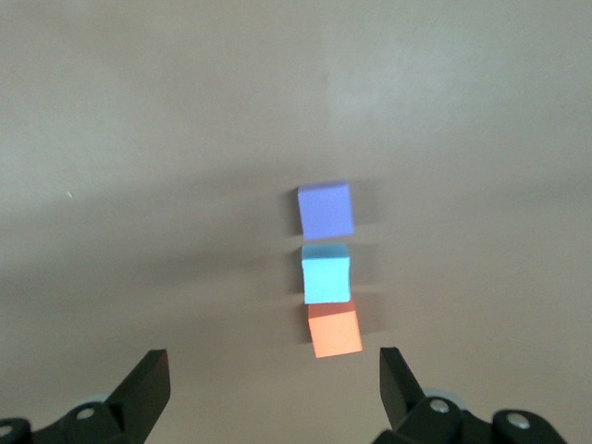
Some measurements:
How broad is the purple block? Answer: Just about 0.063 meters.
